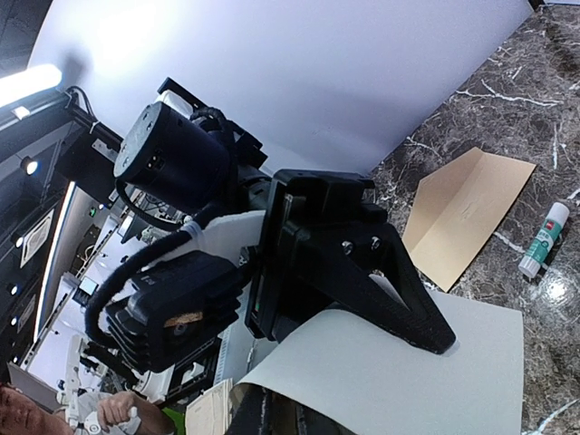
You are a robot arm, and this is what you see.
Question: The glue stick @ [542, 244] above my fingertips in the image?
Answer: yes

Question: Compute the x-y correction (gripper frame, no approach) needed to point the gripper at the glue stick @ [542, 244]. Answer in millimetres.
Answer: right: 278 mm / down: 46 mm

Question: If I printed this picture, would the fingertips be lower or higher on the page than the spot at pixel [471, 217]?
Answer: lower

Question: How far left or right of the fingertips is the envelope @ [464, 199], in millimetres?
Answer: right: 272 mm

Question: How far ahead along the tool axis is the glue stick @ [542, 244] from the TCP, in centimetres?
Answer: approximately 15.4 cm

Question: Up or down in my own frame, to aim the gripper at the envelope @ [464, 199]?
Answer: down

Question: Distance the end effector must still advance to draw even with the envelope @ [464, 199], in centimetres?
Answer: approximately 32.1 cm

